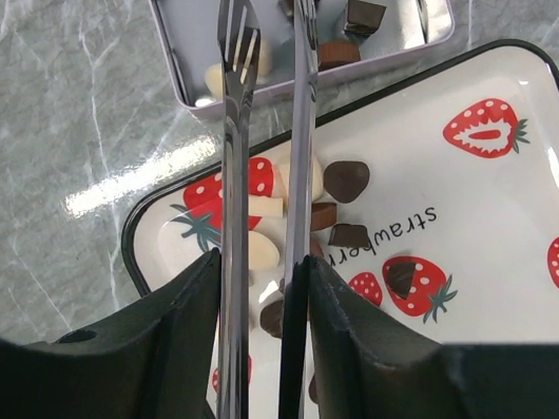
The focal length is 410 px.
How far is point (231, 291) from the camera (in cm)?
13.9
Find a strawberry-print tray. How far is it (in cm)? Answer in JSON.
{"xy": [483, 195], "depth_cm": 32.8}
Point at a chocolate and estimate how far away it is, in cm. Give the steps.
Location: (347, 178)
Opposite edges: (324, 182), (368, 182)
Span in pixels = 368 - 324 = 44 px
Real span ~ 3.2 cm
Depth = focal length * real span / span in pixels = 410 * 3.2 / 44 = 29.8 cm
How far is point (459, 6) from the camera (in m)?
0.319
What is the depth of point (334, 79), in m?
0.296
